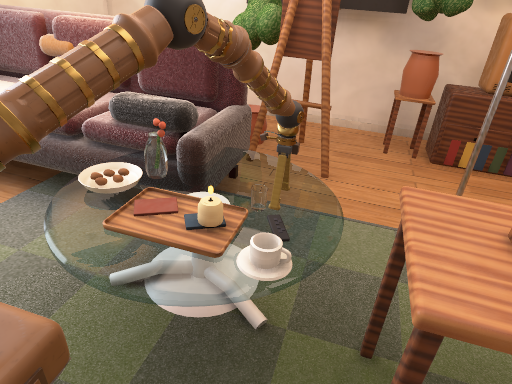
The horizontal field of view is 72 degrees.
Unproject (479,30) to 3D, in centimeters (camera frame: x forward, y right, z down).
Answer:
(354.6, 222.9, -161.1)

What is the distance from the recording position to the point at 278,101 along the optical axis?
3.501ft

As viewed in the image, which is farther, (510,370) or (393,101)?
(393,101)

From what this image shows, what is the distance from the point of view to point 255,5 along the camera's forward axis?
3047 mm

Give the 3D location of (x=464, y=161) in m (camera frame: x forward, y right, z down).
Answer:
(3.362, 1.972, -0.288)

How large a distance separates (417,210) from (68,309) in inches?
59.66

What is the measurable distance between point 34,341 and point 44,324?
0.04m

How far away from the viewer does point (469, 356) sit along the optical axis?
1538mm

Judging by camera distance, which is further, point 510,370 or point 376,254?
point 376,254

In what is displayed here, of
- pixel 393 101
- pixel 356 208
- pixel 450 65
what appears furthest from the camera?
pixel 393 101

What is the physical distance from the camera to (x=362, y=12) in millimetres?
3777

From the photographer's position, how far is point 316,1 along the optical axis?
2687 mm

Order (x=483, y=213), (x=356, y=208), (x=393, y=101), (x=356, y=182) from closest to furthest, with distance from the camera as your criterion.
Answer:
1. (x=483, y=213)
2. (x=356, y=208)
3. (x=356, y=182)
4. (x=393, y=101)

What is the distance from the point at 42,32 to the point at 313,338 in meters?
2.84

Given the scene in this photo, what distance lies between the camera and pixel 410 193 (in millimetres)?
1140

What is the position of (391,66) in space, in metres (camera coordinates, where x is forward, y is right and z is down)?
(3.920, 1.494, -1.384)

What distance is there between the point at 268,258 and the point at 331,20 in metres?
2.22

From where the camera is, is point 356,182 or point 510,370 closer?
point 510,370

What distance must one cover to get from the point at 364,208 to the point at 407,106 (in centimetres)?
202.1

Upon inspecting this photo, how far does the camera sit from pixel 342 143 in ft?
12.57

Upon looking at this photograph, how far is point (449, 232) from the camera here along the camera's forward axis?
0.95m

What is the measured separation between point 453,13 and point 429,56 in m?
0.36

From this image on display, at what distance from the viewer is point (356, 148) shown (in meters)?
3.73
